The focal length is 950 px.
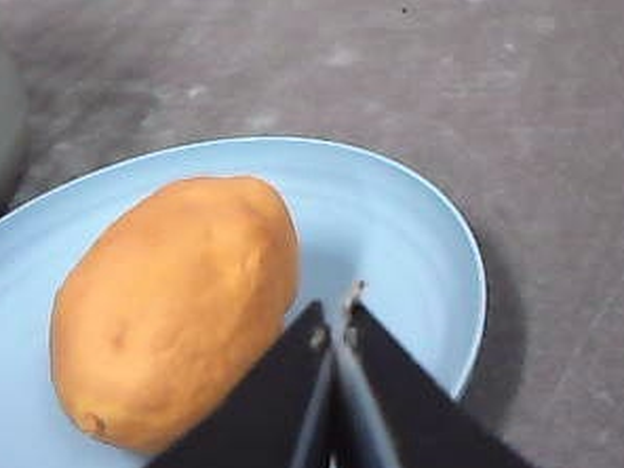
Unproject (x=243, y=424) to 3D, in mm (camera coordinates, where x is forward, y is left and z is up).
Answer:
(96, 7, -19)

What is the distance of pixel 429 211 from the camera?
327 mm

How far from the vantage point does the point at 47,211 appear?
0.371 m

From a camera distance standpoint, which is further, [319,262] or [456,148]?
[456,148]

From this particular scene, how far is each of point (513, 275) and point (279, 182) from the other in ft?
0.333

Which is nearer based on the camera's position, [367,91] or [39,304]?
[39,304]

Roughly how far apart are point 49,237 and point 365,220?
0.122m

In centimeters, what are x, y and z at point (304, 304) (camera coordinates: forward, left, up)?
(32.5, 0.2, -2.4)

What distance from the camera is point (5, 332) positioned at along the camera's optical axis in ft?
1.113

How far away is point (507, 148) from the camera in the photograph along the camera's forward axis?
1.255 feet

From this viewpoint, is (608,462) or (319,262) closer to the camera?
(608,462)

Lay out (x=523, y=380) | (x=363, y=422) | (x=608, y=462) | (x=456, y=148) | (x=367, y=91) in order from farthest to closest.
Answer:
(x=367, y=91), (x=456, y=148), (x=523, y=380), (x=608, y=462), (x=363, y=422)

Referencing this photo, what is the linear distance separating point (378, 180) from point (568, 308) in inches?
3.34

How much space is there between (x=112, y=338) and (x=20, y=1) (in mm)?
438

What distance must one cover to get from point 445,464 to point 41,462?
228mm

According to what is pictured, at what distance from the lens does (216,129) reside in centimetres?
44.4

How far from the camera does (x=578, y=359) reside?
28.7 cm

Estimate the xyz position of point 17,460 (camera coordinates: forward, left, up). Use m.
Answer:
(0.293, 0.087, -0.067)

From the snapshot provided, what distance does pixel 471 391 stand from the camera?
28.6 cm

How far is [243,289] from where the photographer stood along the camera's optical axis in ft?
0.902

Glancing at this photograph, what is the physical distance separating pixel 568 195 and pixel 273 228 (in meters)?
0.123

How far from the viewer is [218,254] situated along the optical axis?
0.274 m

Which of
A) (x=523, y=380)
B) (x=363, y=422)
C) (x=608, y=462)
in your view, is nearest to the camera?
(x=363, y=422)
